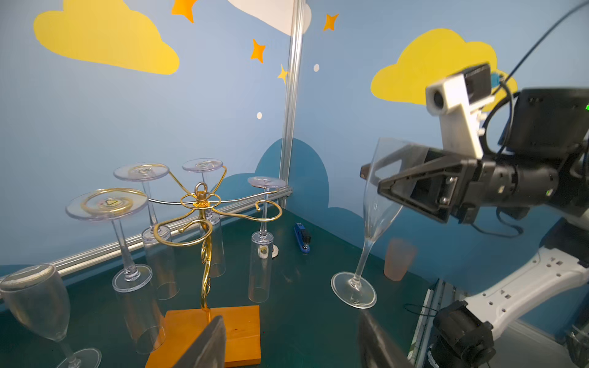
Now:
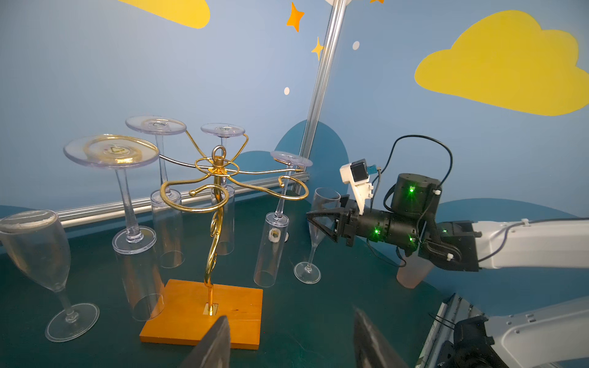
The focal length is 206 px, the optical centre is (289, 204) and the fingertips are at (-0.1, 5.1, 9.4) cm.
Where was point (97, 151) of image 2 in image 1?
[94, 207]
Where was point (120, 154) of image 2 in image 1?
[114, 206]
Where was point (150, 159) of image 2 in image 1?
[141, 206]
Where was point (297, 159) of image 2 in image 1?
[272, 182]
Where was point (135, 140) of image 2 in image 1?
[125, 190]
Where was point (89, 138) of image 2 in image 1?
[85, 196]
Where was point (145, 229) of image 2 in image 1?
[141, 266]
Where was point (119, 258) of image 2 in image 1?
[119, 297]
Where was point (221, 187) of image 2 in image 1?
[205, 220]
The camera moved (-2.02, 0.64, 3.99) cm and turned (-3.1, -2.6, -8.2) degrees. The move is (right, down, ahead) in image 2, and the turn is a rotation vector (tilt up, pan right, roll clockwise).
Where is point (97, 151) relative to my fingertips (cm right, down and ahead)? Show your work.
Same point in image 1: (94, 207)
Lens distortion: small, but non-square pixels can throw off triangulation
Estimated depth: about 19.2 cm
Right of the camera: about -17.9 cm
Down from the camera: about -4.7 cm
From the fingertips = (right, down, depth) - fingertips = (-17.9, -4.7, 19.2) - (-0.1, 5.1, 9.4) = (-17.8, -9.8, 9.8) cm
Between the fingers? no
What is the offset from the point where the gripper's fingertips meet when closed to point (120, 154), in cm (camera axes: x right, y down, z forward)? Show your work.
Same point in image 1: (114, 206)
Lens distortion: small, but non-square pixels can throw off triangulation
Estimated depth: about 19.9 cm
Right of the camera: about -16.3 cm
Down from the camera: about -4.6 cm
From the fingertips = (right, down, depth) - fingertips = (-16.3, -4.6, 19.9) - (-0.1, 5.1, 9.4) = (-16.2, -9.7, 10.5) cm
Between the fingers? no
